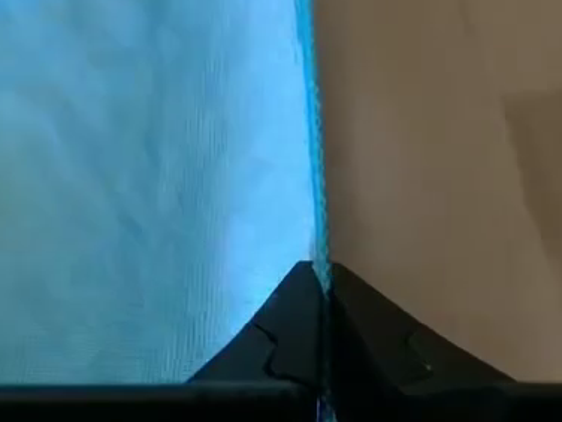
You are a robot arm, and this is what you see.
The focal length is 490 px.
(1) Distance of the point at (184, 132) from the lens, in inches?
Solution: 7.9 in
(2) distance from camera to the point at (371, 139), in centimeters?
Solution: 18.9 cm
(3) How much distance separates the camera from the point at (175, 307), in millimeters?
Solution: 190 mm
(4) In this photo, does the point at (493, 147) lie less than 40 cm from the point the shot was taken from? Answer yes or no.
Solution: yes
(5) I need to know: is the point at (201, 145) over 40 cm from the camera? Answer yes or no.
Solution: no
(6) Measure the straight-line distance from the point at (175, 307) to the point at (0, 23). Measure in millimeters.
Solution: 161 mm
